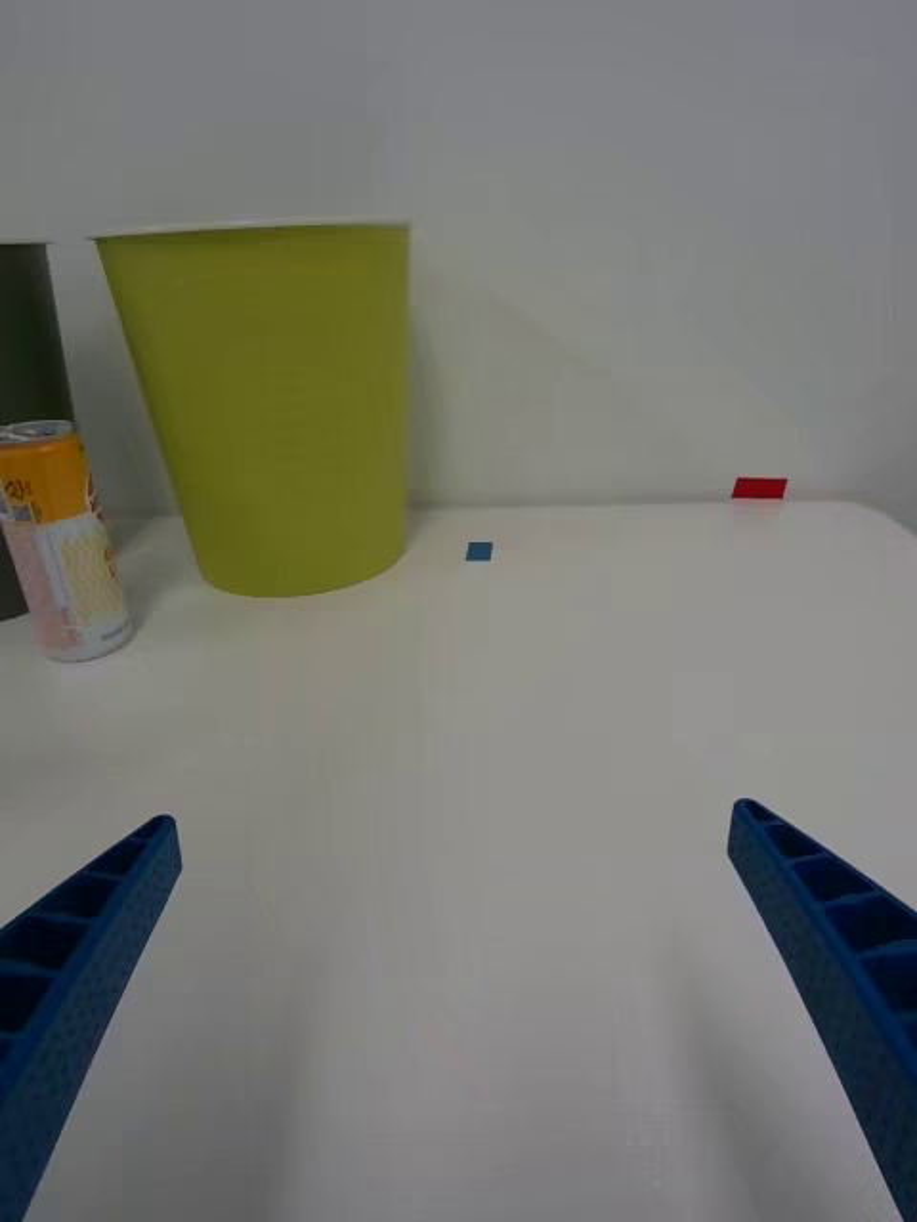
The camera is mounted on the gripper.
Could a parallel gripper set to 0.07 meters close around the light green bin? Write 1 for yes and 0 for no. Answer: 0
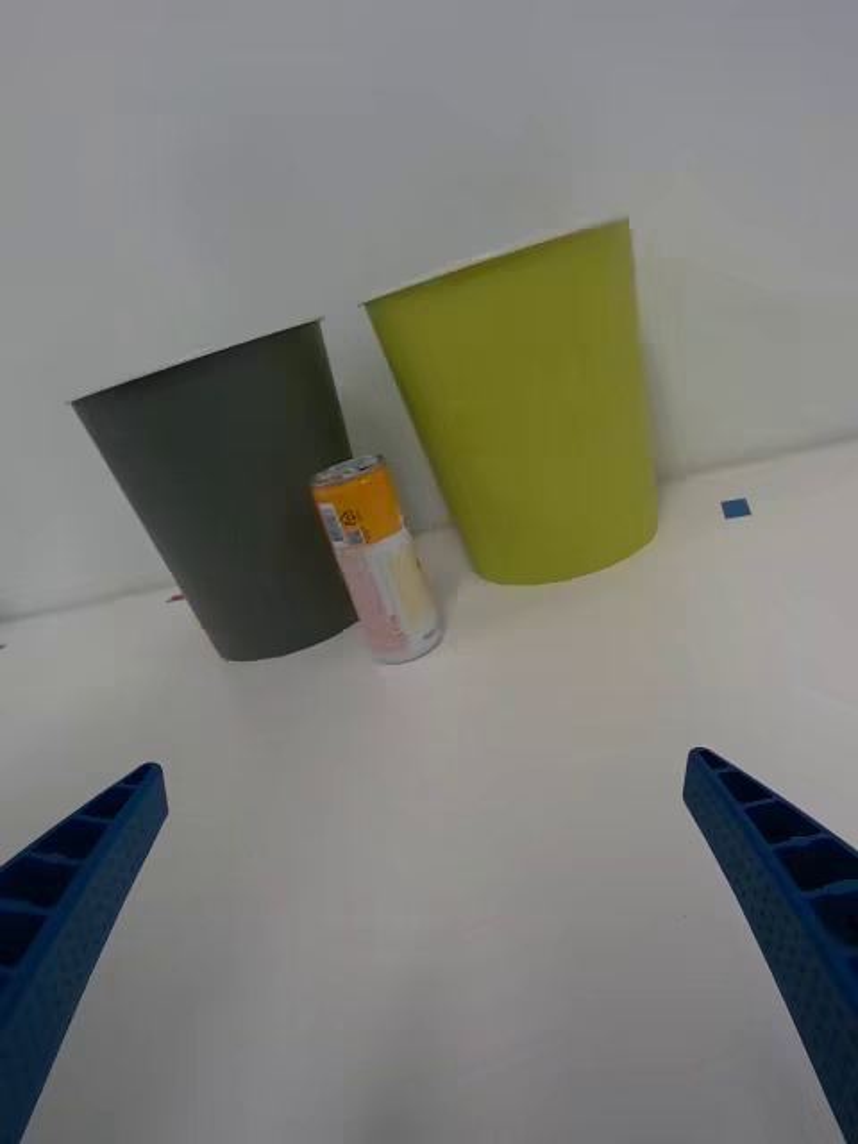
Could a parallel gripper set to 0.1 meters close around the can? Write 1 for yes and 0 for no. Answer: 1
